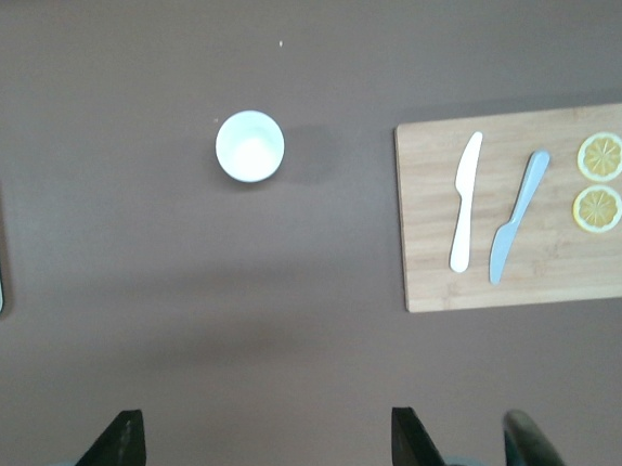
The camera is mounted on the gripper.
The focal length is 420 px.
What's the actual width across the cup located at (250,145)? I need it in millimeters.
Approx. 76 millimeters
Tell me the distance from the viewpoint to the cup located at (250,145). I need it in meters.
Approx. 0.49 meters
